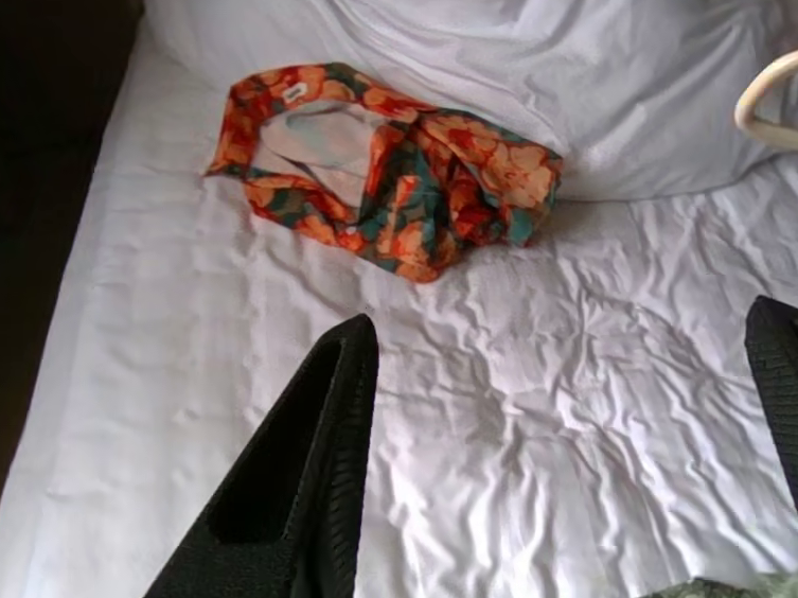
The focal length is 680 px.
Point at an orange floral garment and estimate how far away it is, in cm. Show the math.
Location: (461, 179)
Opposite edges: (348, 249), (412, 99)
Span in pixels = sqrt((412 - 348)^2 + (249 - 99)^2) = 163 px
Real span ≈ 19.9 cm
Depth = focal length * real span / span in pixels = 680 * 19.9 / 163 = 83.0 cm
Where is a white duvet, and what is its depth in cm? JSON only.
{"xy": [579, 485], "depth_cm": 66.1}
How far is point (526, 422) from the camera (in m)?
0.70
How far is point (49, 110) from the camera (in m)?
1.67
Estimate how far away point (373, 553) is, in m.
0.61
